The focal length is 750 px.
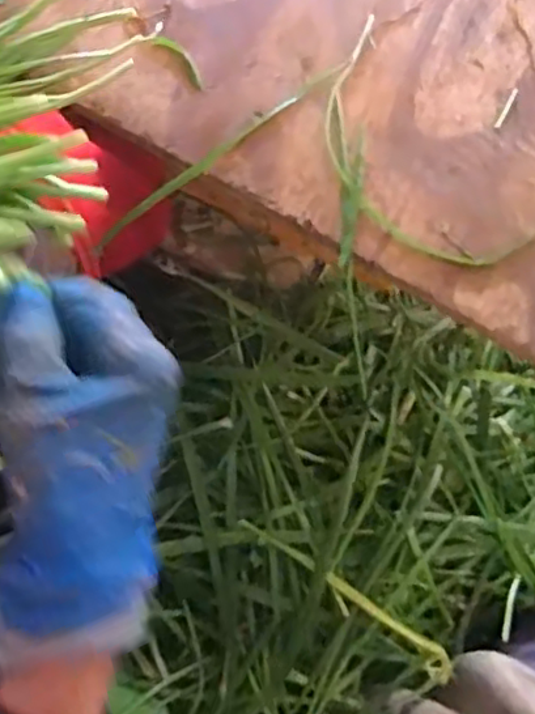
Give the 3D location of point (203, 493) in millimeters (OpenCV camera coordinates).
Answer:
(-42, 86, 527)

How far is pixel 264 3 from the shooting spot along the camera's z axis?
45.3 centimetres

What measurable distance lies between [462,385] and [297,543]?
18.8cm

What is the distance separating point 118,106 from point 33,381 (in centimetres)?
21.2

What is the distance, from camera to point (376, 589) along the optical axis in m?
0.55

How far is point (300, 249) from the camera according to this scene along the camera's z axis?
0.60 meters

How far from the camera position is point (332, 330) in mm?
615

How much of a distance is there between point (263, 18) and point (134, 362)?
0.892ft

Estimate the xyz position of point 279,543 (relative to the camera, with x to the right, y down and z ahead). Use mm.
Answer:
(8, 116, 520)

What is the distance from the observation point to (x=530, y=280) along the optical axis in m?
0.42

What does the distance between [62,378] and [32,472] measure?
0.111ft

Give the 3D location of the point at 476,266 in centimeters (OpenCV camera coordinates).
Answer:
(11.8, -5.3, 42.0)

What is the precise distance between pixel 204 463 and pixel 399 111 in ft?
0.89

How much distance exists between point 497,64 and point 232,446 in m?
0.31

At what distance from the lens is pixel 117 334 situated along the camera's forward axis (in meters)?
0.29

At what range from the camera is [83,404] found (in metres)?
0.28

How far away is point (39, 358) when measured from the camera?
28.7 cm

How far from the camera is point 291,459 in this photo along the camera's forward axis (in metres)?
0.55
